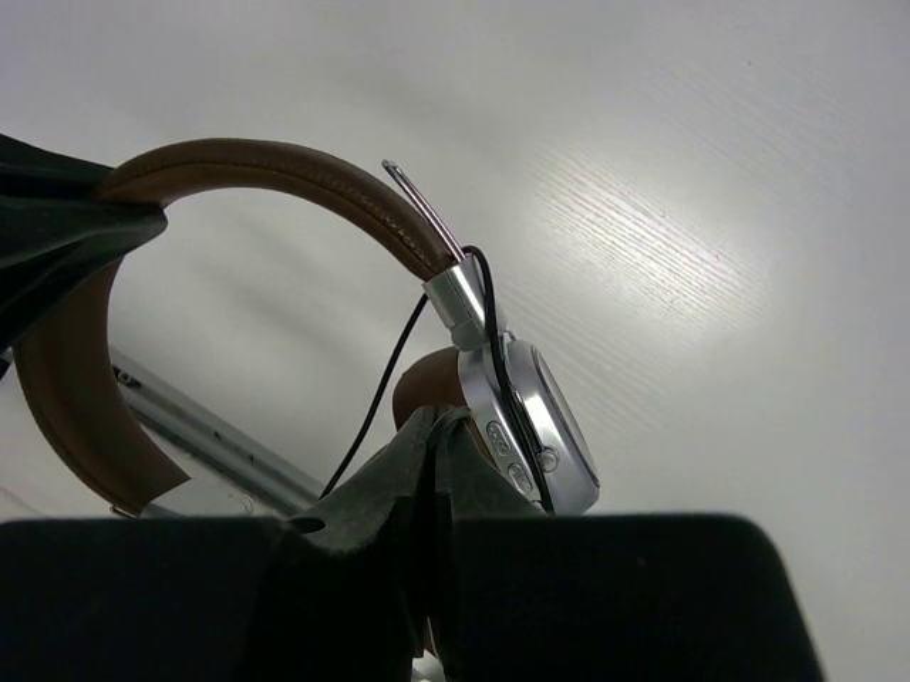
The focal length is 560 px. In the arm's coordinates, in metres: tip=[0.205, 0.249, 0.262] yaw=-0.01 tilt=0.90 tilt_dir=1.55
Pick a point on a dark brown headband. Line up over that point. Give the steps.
Dark brown headband: pixel (83, 418)
Where the gripper would land: (445, 382)
Gap right in the image ≈ -0.118 m
Gap up in the image ≈ -0.003 m
Image right, in the arm's axes = (cos(yaw), sin(yaw)) = (cos(-0.01), sin(-0.01)) = (1.000, -0.010)
Image up, in the arm's axes = (-sin(yaw), cos(yaw)) = (0.010, 1.000)
Move = gap right · image right + gap up · image up = -0.118 · (1.000, -0.010) + (-0.003) · (0.010, 1.000) = (-0.118, -0.002) m
New position = tip + move = (0.205, 0.249) + (-0.118, -0.002) = (0.087, 0.247) m
Distance to move = √((-0.118)² + (-0.002)²) = 0.118 m
Lined up already (within 0.02 m)? 0.118 ≥ 0.02, so no
